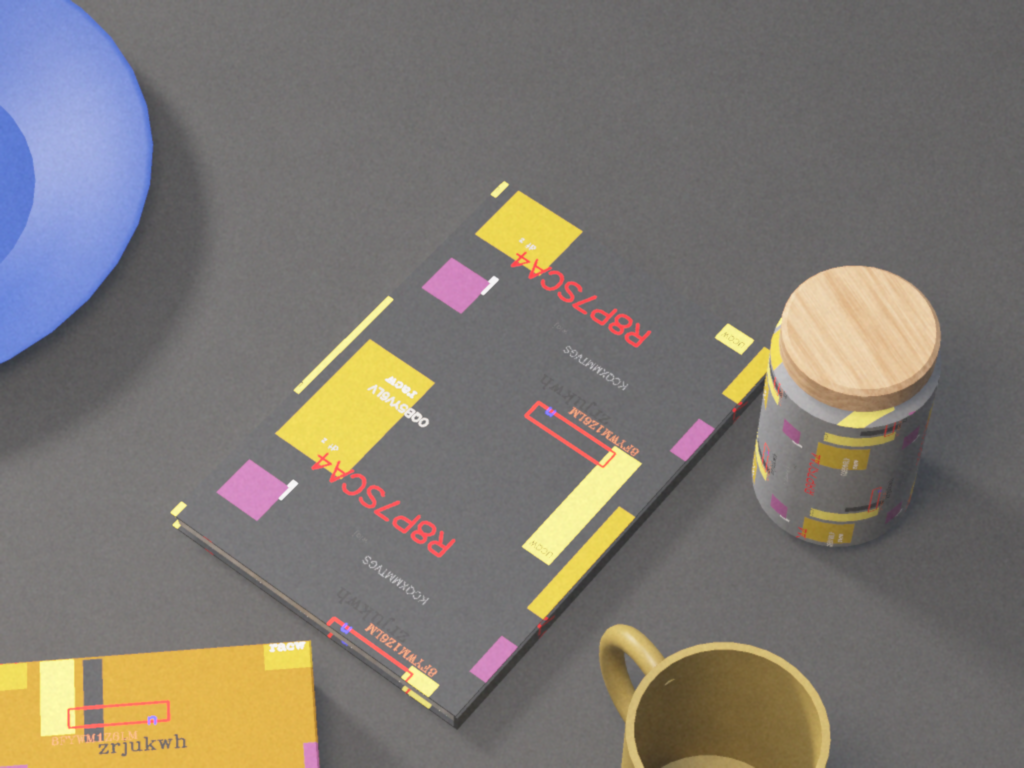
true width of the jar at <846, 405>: 6.6 centimetres
